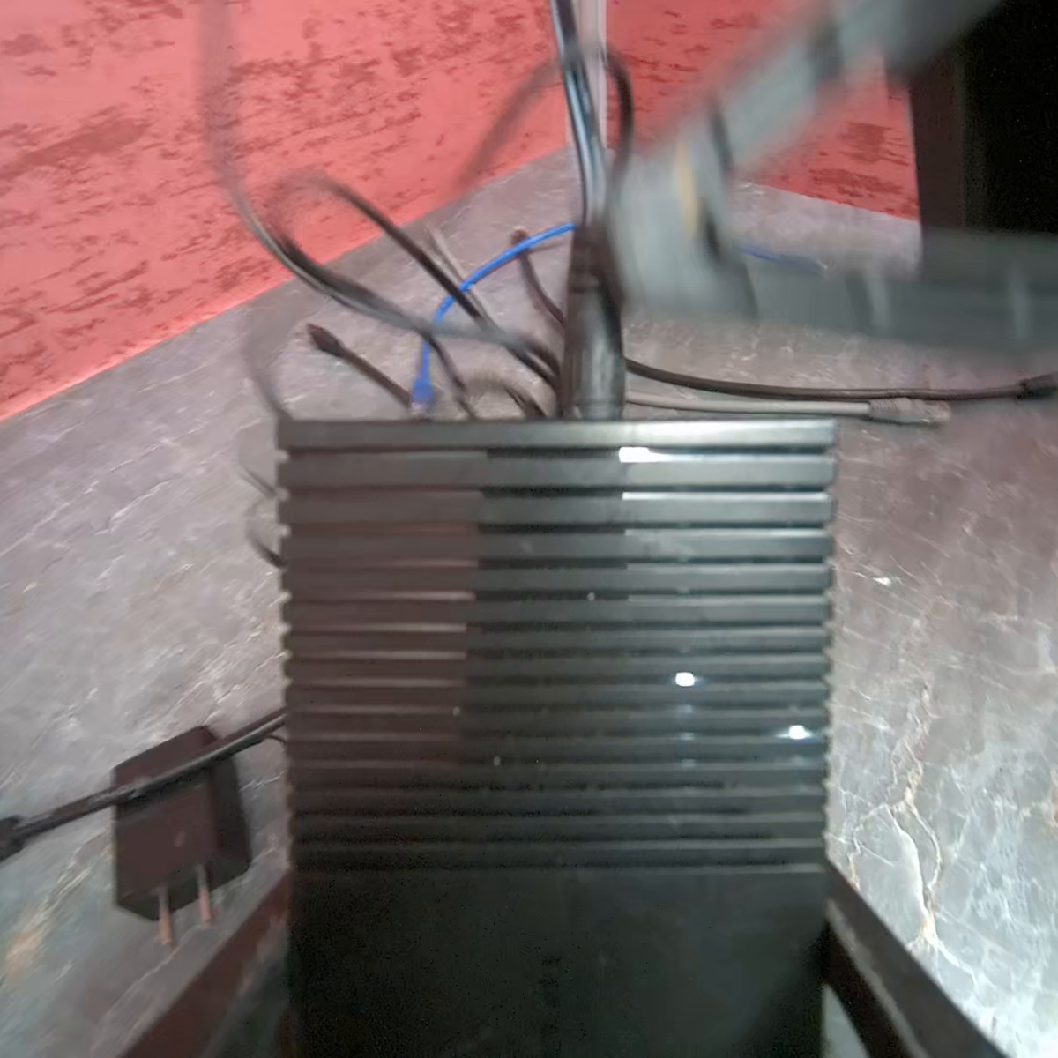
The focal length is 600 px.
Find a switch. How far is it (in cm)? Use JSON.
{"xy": [554, 641], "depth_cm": 7.0}
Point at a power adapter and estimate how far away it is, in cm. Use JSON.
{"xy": [179, 834], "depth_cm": 20.7}
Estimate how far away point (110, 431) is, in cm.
40.4
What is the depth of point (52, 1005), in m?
0.199
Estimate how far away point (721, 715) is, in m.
0.070
